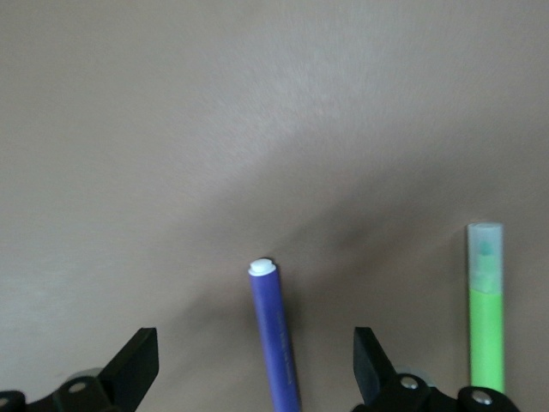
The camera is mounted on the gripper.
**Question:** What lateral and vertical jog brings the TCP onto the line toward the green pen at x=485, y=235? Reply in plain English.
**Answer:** Move 120 mm right and 47 mm up.

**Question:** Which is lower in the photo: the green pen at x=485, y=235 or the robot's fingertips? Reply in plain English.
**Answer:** The robot's fingertips are lower in the photo.

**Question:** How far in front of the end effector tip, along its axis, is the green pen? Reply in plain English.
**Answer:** That'd be 15 mm.

